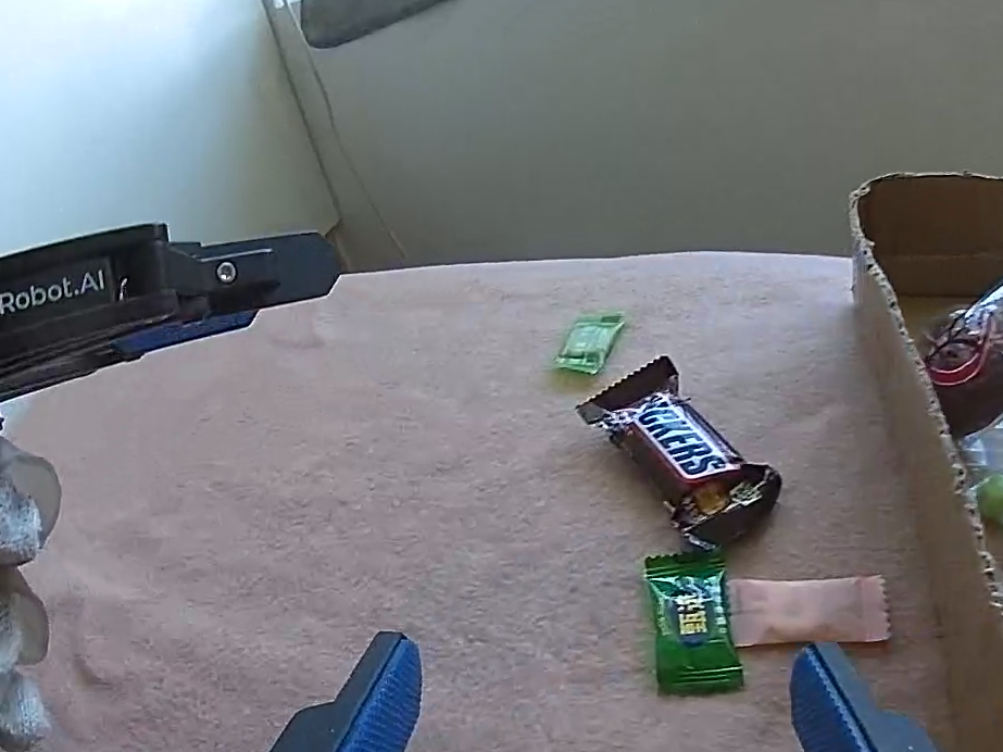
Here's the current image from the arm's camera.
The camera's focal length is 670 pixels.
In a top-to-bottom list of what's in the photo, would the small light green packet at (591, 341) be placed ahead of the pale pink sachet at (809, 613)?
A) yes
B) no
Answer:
A)
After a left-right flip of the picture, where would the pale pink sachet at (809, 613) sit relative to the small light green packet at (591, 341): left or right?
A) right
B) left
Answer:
B)
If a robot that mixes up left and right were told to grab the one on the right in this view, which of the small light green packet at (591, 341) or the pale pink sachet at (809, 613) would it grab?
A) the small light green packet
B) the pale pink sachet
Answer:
A)
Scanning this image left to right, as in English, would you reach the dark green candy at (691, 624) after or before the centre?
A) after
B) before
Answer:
A)
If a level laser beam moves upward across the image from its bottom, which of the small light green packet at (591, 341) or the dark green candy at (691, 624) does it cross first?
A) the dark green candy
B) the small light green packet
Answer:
A)
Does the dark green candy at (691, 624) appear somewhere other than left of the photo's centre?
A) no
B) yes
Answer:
B)
